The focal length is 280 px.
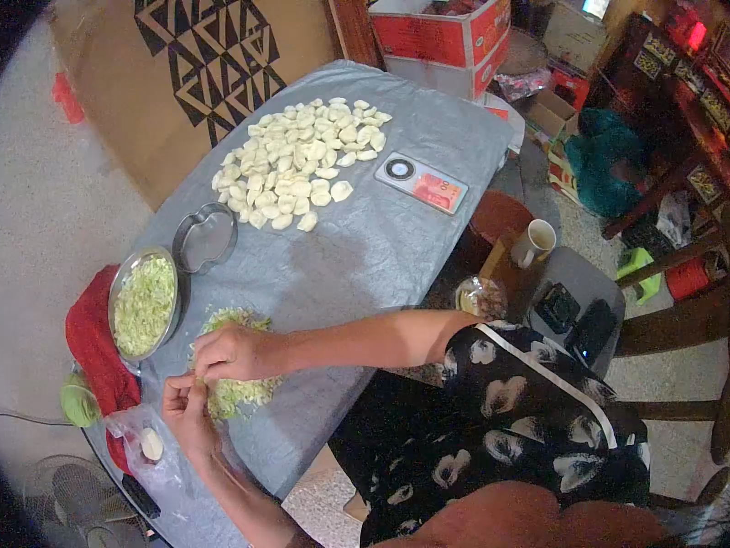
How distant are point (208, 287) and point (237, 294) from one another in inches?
2.50

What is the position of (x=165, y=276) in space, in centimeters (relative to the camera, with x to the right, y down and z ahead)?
(-36.7, 0.5, 42.1)

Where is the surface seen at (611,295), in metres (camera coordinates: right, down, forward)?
(0.557, 0.052, 0.454)

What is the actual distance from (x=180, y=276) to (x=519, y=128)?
1087mm

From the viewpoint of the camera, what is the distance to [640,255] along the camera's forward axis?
1.006 meters

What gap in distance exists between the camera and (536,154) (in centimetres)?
131.7

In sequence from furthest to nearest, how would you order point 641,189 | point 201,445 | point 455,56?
point 641,189, point 455,56, point 201,445

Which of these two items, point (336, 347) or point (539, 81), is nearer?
point (336, 347)

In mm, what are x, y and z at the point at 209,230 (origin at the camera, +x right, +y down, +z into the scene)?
(-308, -85, 490)

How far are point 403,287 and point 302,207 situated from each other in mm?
223

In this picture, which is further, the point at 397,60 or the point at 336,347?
the point at 397,60

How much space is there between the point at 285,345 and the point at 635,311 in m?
1.803

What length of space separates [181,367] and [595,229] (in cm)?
187.9

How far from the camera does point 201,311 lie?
424 millimetres

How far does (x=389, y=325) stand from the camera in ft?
1.148

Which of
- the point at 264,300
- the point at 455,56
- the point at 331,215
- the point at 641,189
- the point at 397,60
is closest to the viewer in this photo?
the point at 264,300

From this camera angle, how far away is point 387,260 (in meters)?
0.441

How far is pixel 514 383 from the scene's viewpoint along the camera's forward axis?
232mm

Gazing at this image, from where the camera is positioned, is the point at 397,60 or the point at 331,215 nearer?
the point at 331,215

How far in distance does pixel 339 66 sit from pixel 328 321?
2.375 feet

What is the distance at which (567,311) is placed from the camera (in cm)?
43.6

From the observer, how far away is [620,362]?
3.260 feet

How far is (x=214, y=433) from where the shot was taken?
29.5 cm
